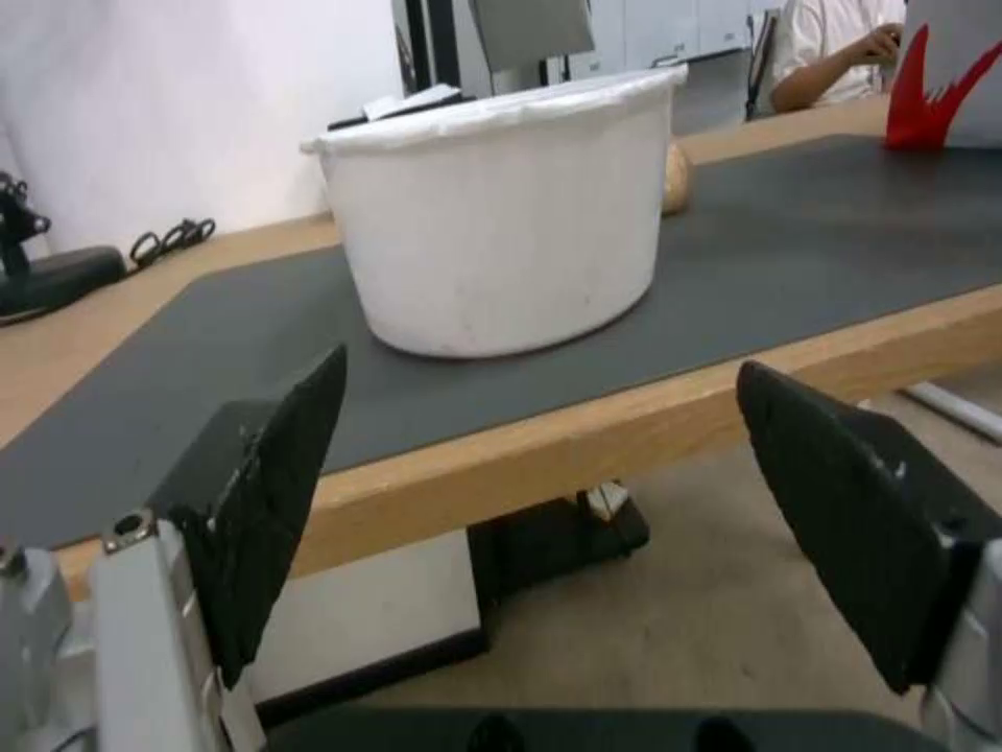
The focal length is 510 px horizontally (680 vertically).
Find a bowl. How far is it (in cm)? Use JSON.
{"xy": [501, 218], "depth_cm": 24.6}
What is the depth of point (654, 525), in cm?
131.8
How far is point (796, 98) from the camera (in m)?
1.807
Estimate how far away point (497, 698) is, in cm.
104.2
